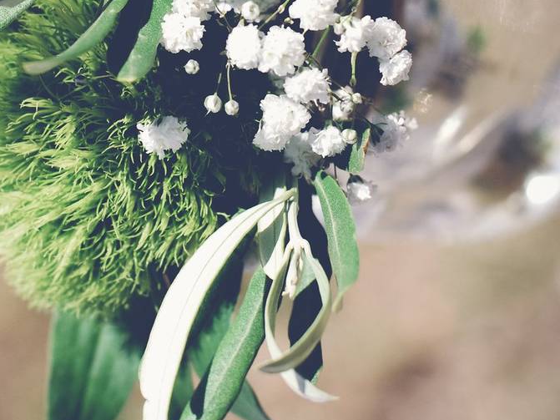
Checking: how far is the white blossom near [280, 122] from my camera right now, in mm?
around 181 mm
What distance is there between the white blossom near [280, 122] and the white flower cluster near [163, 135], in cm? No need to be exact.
around 2 cm
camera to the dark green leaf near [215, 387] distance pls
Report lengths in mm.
around 198 mm
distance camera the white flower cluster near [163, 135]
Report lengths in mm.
around 185 mm
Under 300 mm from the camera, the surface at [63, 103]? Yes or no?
yes
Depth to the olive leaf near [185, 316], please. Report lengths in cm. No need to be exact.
around 19 cm
